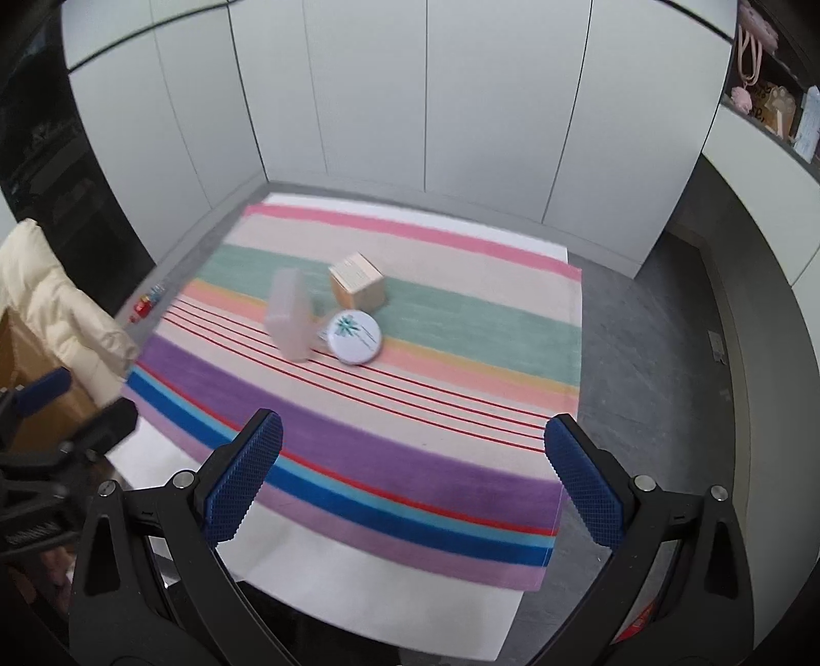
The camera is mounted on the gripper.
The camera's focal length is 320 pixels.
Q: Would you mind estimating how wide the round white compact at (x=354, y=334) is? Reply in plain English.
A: Just about 5.7 cm.
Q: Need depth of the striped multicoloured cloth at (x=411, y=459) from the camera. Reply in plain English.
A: It's 27.2 cm away.
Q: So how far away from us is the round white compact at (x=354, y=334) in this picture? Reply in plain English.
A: 31.9 cm or so.
